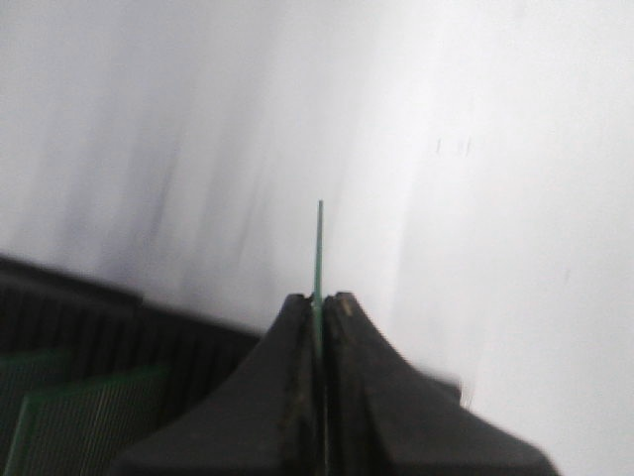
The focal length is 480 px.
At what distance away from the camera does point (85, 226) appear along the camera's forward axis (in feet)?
0.91

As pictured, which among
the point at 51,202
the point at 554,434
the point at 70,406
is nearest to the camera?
the point at 70,406

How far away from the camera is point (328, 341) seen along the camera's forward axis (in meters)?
0.11

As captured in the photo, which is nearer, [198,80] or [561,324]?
[561,324]

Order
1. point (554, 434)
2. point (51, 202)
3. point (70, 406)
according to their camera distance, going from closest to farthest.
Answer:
point (70, 406), point (554, 434), point (51, 202)

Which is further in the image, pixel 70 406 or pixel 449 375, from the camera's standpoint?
pixel 449 375

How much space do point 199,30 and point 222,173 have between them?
8.8 cm

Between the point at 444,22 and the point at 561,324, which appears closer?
the point at 561,324

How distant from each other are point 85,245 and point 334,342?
220mm

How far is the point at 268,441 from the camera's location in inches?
2.37

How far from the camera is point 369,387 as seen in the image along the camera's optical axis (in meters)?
0.08

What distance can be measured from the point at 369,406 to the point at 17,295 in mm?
227

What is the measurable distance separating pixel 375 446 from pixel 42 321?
8.76 inches

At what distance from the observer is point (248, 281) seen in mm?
271

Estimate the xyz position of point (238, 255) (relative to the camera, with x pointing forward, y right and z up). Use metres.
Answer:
(0.273, -0.045, -0.022)

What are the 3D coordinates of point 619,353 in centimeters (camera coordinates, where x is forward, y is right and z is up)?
(26.3, 16.2, -7.4)

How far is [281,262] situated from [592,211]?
0.579 ft

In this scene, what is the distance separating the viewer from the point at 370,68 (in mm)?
287

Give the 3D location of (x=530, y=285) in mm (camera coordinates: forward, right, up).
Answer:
(269, 117, -38)

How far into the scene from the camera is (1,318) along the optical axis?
0.23 m

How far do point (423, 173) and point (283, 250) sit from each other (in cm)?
9.1

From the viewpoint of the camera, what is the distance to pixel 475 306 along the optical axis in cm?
26.8

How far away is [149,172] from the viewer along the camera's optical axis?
0.28 meters
